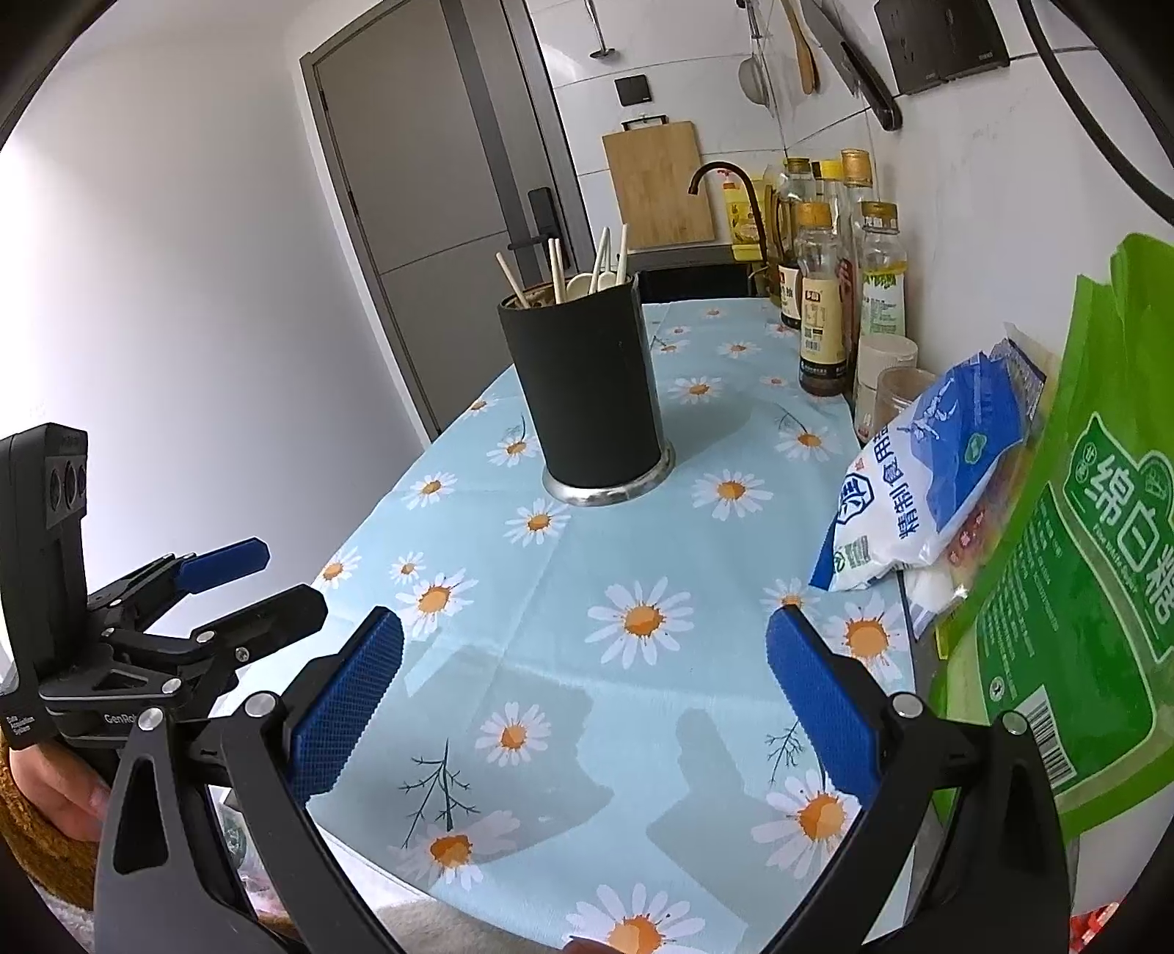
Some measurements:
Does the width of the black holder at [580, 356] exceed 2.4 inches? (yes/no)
Yes.

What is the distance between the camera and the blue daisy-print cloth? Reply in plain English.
The distance from the camera to the blue daisy-print cloth comes out to 8 inches.

